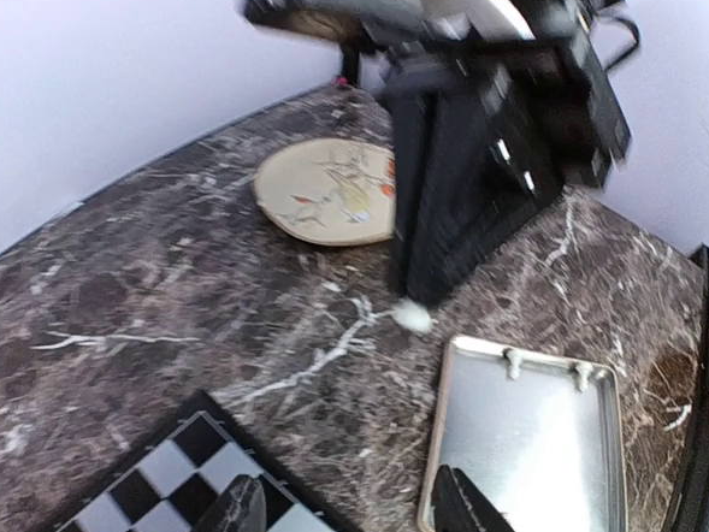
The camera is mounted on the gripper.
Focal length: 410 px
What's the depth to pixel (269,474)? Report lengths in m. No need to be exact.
0.25 m
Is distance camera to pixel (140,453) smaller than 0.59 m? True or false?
True
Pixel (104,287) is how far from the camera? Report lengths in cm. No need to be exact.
36 cm
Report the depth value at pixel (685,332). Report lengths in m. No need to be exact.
0.38 m
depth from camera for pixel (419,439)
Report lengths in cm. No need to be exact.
29 cm
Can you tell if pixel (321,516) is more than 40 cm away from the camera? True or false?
False
